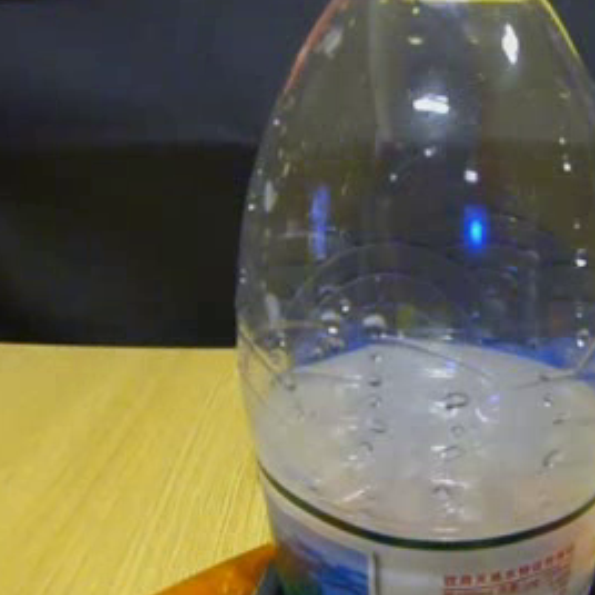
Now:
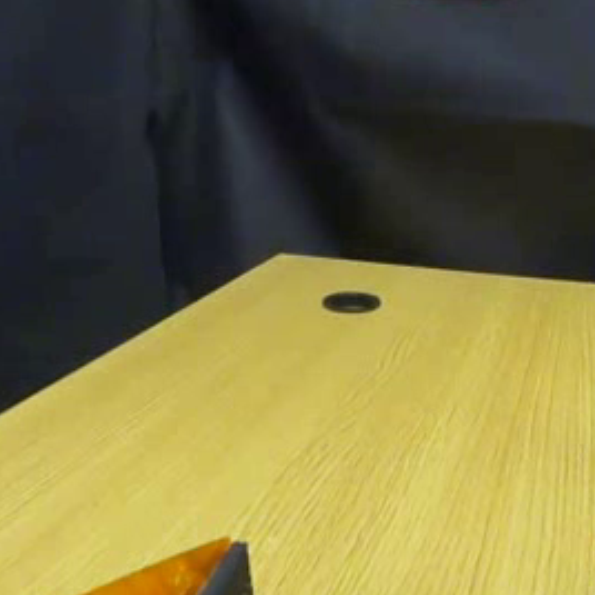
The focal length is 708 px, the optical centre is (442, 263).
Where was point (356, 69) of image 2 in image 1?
out of view
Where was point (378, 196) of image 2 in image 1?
out of view
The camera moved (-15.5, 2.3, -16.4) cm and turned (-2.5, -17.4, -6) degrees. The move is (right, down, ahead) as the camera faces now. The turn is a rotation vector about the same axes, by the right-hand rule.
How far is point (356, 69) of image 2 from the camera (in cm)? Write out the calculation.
Match in image 1: out of view, so can't triangulate
Estimated depth ≈ 73.4 cm
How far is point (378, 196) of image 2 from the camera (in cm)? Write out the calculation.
Match in image 1: out of view, so can't triangulate
Estimated depth ≈ 76.2 cm
